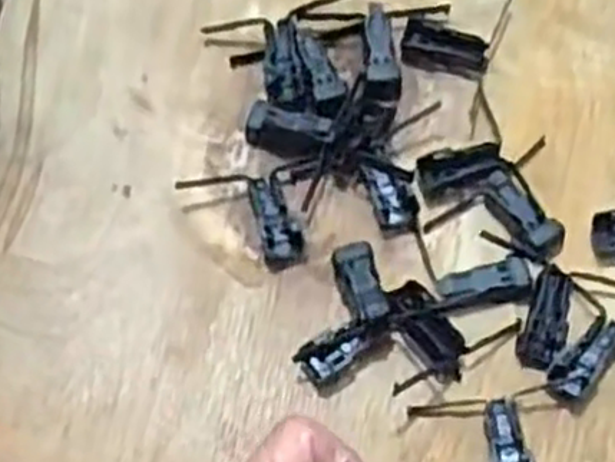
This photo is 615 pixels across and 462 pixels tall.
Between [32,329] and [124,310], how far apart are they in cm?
4.5

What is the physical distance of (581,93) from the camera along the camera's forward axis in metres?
0.51

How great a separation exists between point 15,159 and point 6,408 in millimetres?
134

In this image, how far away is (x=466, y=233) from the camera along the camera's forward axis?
1.563 feet

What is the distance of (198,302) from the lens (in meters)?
0.46

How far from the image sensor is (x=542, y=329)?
0.45 m

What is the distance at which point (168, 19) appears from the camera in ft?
1.75

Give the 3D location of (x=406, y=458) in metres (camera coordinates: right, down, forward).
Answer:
(0.046, 0.107, 0.428)

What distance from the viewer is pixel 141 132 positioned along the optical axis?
501 millimetres

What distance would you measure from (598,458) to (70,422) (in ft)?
0.82

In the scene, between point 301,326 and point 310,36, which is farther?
point 310,36

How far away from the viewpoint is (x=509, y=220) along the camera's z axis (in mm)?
469

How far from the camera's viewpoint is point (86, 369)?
0.45 meters

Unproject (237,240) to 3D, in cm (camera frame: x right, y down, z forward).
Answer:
(-3.6, 0.6, 47.6)

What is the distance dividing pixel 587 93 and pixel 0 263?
32.2 centimetres

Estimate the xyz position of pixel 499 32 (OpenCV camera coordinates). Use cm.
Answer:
(10.6, -10.8, 52.4)

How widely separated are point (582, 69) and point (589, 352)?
0.548 ft

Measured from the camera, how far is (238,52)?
20.47 inches

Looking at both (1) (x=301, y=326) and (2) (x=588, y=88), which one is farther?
(2) (x=588, y=88)

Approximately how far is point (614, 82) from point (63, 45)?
11.90 inches
